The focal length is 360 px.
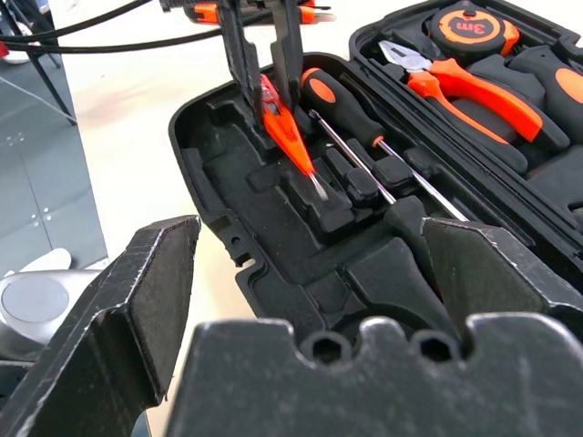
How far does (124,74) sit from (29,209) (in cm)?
119.9

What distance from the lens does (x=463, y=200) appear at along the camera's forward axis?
20.7 cm

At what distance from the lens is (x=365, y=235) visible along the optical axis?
208 millimetres

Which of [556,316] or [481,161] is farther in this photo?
[481,161]

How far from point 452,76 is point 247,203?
0.544 feet

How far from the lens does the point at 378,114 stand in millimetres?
244

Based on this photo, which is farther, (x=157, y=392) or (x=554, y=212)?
(x=554, y=212)

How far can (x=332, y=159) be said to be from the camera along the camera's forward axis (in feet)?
0.750

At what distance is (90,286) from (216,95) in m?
0.218

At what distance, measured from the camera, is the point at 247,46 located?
0.690 ft

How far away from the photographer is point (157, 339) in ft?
0.219

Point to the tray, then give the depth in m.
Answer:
(273, 232), 0.216 m

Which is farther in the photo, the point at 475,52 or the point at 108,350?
the point at 475,52

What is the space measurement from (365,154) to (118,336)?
7.72 inches

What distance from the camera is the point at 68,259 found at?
1.117 metres

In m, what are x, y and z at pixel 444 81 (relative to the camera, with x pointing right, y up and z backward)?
(0.110, 0.094, -0.253)

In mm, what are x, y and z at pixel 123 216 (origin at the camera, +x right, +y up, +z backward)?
(-109, 0, -240)

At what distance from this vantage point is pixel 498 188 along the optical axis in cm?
19.7
